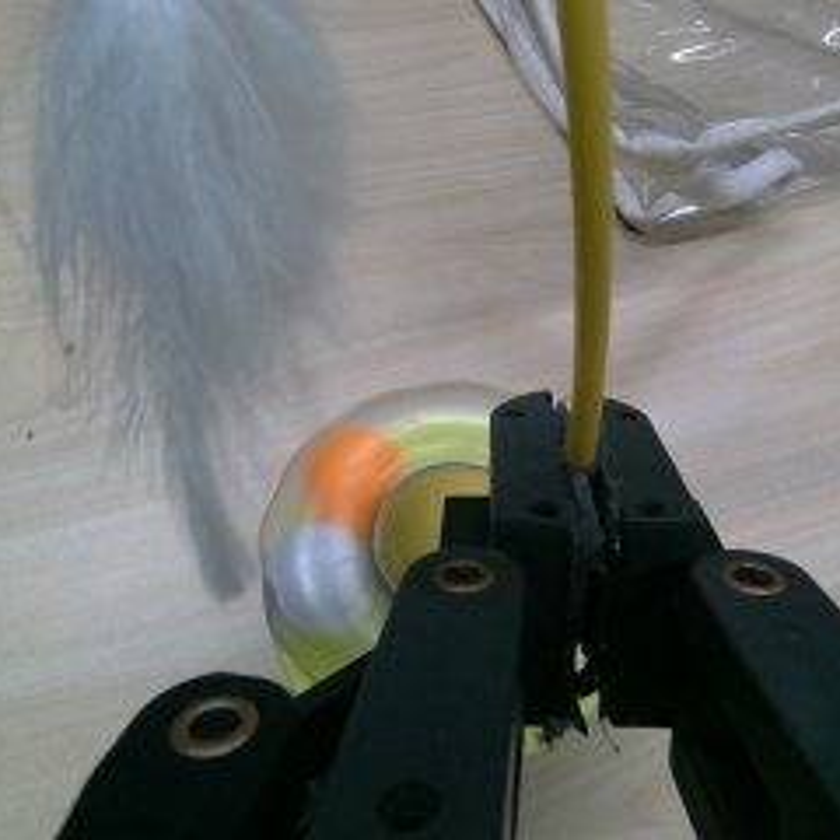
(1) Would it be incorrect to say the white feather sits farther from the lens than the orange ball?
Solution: no
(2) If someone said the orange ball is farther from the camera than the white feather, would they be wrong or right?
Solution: wrong
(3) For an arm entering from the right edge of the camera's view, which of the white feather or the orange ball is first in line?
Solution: the orange ball
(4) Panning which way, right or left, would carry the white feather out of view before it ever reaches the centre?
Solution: right
